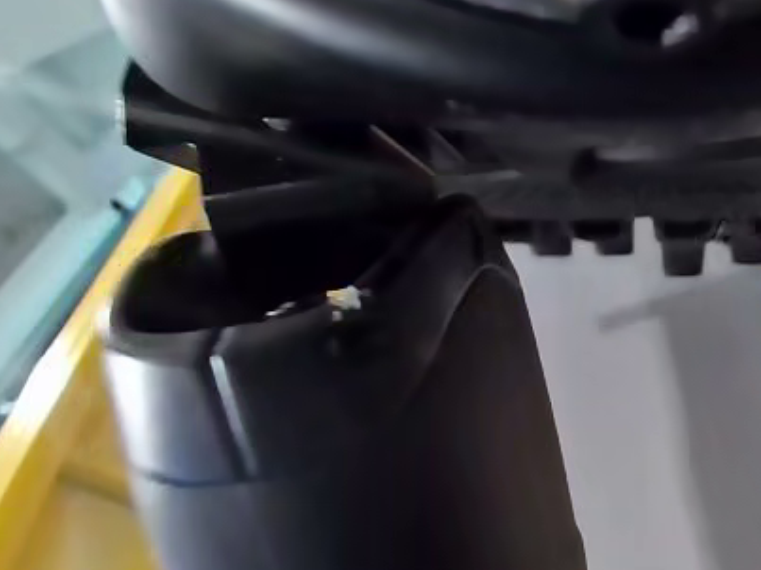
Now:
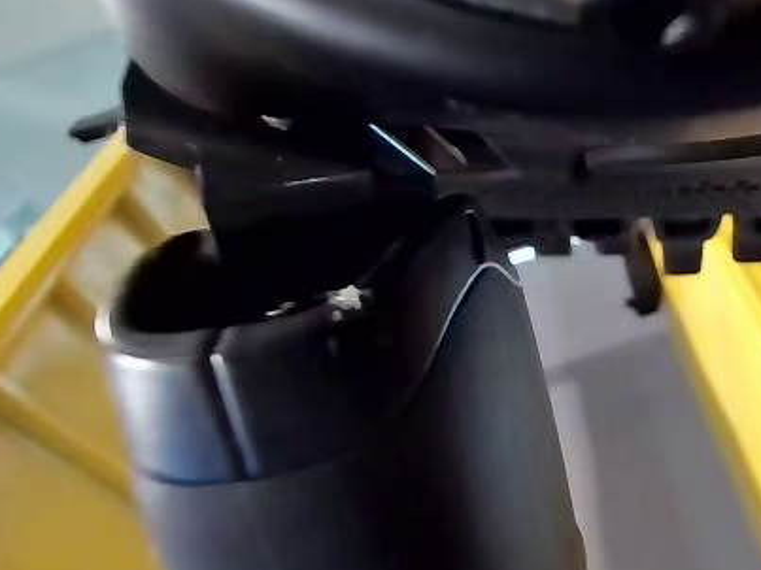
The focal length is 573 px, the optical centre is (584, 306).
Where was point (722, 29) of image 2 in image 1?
on the gripper
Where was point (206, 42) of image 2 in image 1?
on the gripper
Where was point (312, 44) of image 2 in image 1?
on the gripper
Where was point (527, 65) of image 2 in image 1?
on the gripper
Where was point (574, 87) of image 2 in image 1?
on the gripper
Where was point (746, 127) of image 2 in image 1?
on the gripper
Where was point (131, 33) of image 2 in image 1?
on the gripper
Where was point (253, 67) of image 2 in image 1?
on the gripper
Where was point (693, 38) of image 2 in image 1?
on the gripper
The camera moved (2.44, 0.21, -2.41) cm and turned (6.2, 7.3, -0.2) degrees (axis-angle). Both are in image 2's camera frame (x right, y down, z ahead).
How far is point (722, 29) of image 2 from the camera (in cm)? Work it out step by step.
In image 1: it moves with the camera, so can't triangulate
Depth ≈ 5.3 cm
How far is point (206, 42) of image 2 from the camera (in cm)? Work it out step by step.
In image 1: it moves with the camera, so can't triangulate
Depth ≈ 5.3 cm
